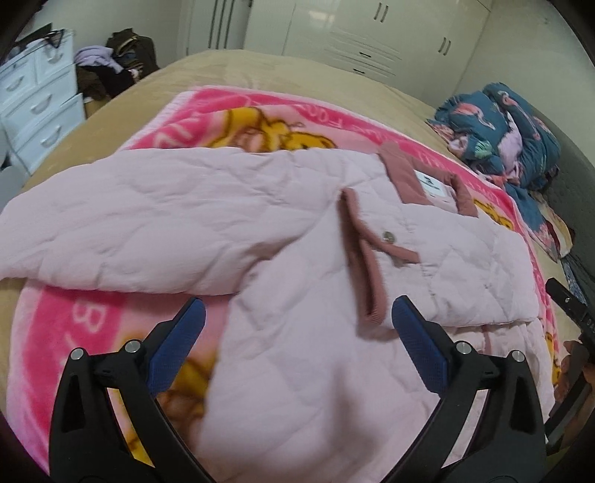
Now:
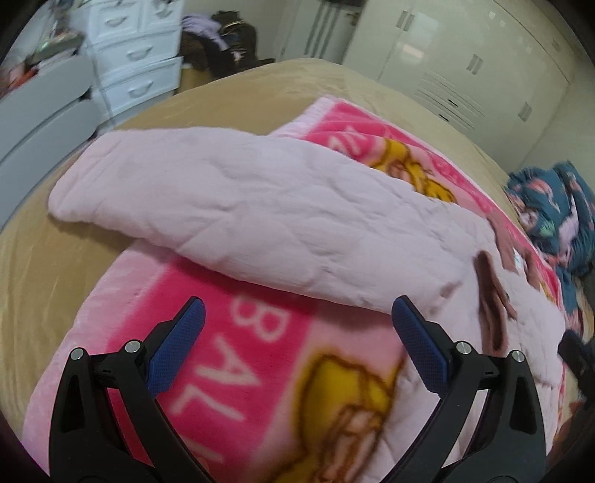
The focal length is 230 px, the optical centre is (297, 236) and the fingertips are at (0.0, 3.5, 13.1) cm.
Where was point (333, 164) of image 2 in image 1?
[140, 163]
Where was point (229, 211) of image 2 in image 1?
[54, 239]
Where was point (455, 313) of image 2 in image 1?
[280, 278]
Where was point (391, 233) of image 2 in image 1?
[187, 209]
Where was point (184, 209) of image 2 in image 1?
[34, 248]
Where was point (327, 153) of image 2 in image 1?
[138, 154]
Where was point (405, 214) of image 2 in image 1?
[213, 182]
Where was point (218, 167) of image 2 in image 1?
[55, 205]
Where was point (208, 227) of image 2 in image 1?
[45, 257]
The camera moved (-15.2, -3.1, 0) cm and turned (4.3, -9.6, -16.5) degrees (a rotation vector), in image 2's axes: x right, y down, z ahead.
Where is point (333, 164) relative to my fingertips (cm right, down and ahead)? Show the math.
Match in image 1: (140, 163)
Lens distortion: too large to triangulate
Depth: about 23.9 cm
Right of the camera: about 3.9 cm
Down from the camera: about -7.8 cm
From the fingertips = (right, down, depth) - fingertips = (3.9, -7.8, 23.9) - (0.0, 3.5, 13.1) = (3.9, -11.3, 10.8) cm
Between the fingers? no
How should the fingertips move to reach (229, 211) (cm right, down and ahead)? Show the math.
Match in image 1: (54, 239)
Lens distortion: too large to triangulate
Depth: about 16.0 cm
Right of the camera: about -4.9 cm
Down from the camera: about -1.8 cm
From the fingertips = (right, down, depth) - fingertips = (-4.9, -1.8, 16.0) - (0.0, 3.5, 13.1) = (-4.9, -5.3, 2.9) cm
Between the fingers? no
